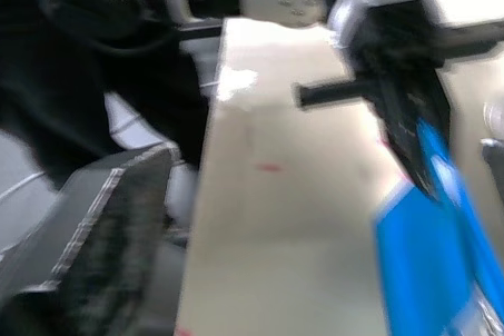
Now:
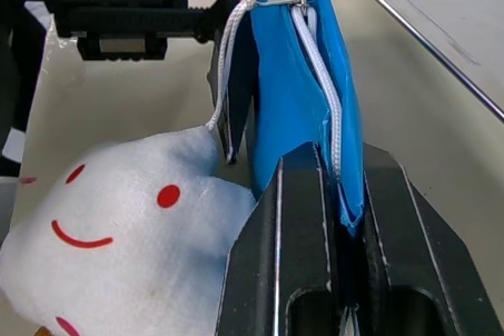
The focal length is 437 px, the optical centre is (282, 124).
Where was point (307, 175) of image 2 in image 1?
on the gripper
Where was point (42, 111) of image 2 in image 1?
[208, 244]
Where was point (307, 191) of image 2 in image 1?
on the gripper
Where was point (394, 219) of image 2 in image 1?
on the gripper
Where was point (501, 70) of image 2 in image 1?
out of view
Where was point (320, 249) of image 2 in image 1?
on the gripper
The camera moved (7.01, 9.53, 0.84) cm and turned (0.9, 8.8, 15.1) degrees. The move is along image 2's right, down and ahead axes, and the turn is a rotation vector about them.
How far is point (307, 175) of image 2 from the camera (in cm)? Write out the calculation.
In image 1: it moves with the camera, so can't triangulate
Depth by eye ≈ 7.5 cm
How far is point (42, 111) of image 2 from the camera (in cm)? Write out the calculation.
In image 1: (208, 244)
Lens distortion: small
Corrected for the turn = (208, 244) rotated by (-0.9, -8.8, -15.1) degrees = (174, 280)
Shift in y = 280 - 111 = 169 px
Pixels from centre = 280 - 124 = 156 px
Depth = (focal length · move down - pixels from centre · move ahead) / shift = (437 · 9.53 - 156 · 0.84) / 169 = (4164.61 - 131.04) / 169 = 4033.57 / 169 = 23.9 cm
